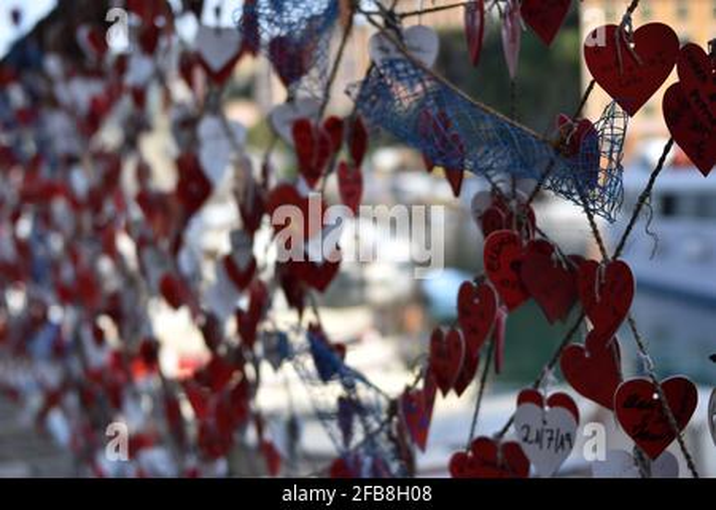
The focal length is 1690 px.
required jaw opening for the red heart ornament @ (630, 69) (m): 0.08
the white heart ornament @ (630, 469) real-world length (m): 0.08
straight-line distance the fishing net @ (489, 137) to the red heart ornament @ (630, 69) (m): 0.17
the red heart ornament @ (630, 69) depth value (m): 1.44
